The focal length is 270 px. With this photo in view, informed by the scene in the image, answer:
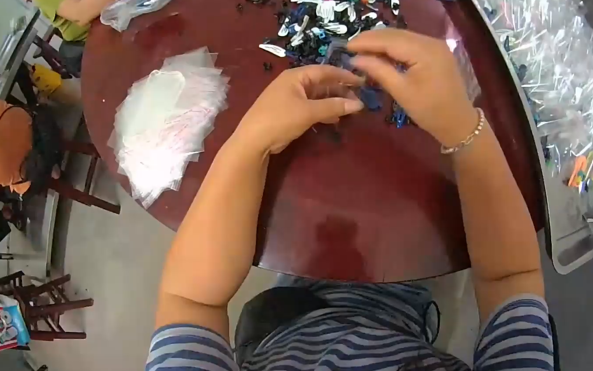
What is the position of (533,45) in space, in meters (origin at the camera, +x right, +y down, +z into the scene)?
(0.417, -0.245, 0.287)

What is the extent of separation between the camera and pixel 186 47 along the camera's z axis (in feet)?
1.347

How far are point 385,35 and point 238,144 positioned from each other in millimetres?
173

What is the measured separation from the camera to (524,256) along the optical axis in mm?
216

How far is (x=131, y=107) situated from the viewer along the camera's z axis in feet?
1.220

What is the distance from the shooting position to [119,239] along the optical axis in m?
1.144

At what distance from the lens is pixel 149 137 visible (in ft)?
1.175

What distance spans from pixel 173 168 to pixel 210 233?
13.5cm

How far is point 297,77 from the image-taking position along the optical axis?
0.261 meters

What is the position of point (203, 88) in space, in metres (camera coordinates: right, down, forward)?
(-0.140, -0.144, 0.371)

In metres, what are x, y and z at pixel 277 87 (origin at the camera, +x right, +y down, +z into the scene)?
(-0.019, -0.098, 0.261)

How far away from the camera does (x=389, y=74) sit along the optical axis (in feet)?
0.671

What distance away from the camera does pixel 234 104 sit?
1.196 feet

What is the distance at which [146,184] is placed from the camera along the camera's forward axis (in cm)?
35.0

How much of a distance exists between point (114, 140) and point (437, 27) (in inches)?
24.70
